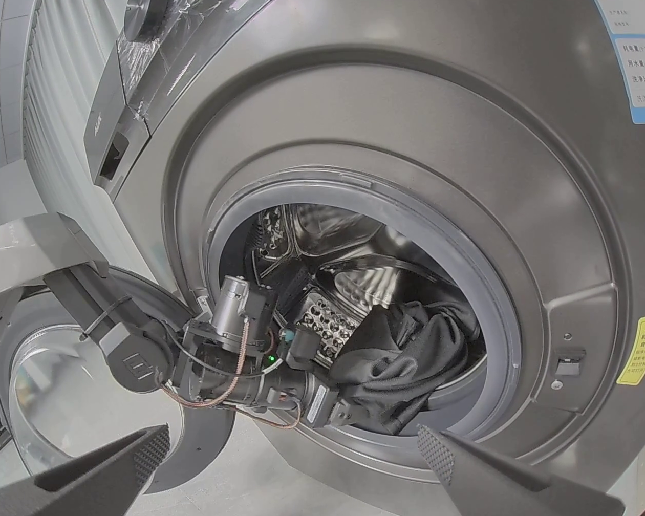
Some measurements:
- Depth of the spot at pixel (329, 307) from the viewer? Answer in centimeters. Answer in JSON.
- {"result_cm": 60.5}
- Checking: how far is the spot at pixel (440, 401) from my camera right now? Answer in centimeters. Answer in JSON.
- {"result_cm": 28.0}
- Taking depth into account, what's the distance between the spot at pixel (440, 401) and the spot at pixel (328, 161)? Answer in centimeters. Answer in JSON.
- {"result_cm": 29.1}
- Please tell me the depth of the spot at pixel (399, 481) as seen from the camera. Answer in centimeters. Answer in JSON.
- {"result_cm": 30.5}
- Give me the range from the camera to the spot at pixel (198, 133). Answer in centimeters. Answer in JSON.
- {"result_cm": 19.5}
- What's the 3D distance the spot at pixel (198, 133) to the spot at pixel (163, 398)? Answer in centimeters. Answer in JSON.
- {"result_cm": 36.1}
- For the spot at pixel (163, 398) and the spot at pixel (328, 161), which is farther from the camera? Answer in JSON.
- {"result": "spot at pixel (163, 398)"}
